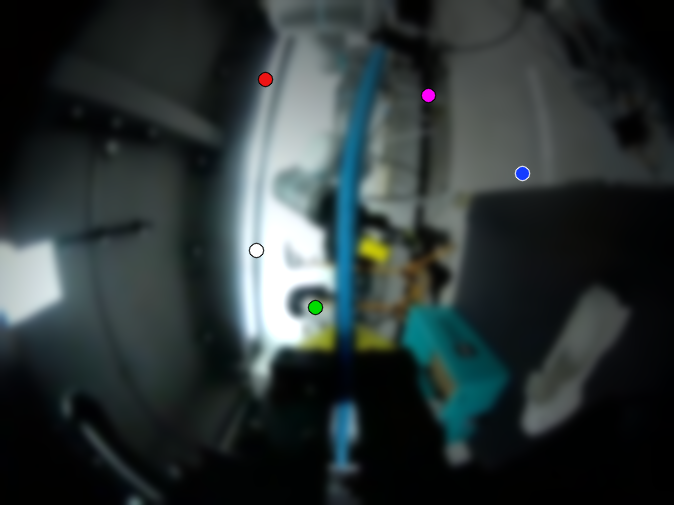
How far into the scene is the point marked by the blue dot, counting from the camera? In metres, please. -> 1.07 m
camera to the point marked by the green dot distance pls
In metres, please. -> 3.23 m
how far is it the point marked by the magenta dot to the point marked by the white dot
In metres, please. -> 3.36 m
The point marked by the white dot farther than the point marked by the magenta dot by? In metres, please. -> 0.95 m
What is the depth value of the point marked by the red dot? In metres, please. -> 2.38 m
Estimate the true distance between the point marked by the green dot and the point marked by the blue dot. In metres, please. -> 3.04 m
